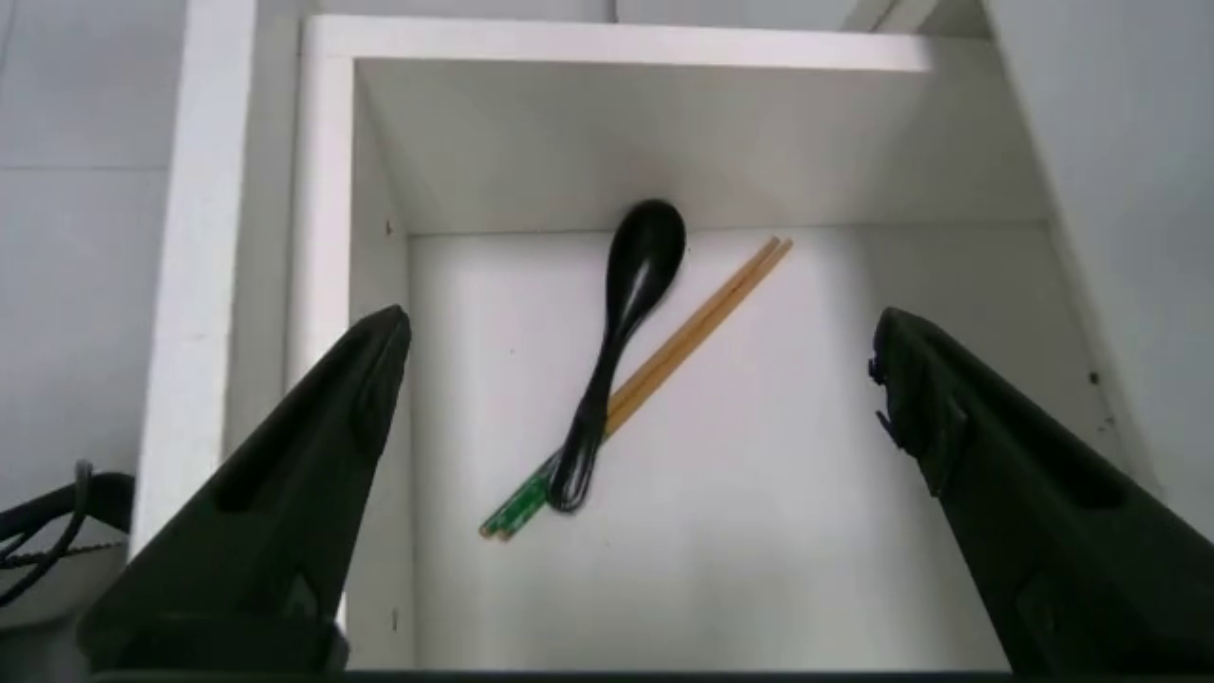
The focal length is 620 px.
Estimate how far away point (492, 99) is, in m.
0.25
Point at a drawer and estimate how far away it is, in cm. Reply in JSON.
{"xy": [423, 183], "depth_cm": 29.5}
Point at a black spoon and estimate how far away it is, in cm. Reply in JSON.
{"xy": [651, 236], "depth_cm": 33.1}
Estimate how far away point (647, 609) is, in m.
0.31
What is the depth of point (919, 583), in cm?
32.9
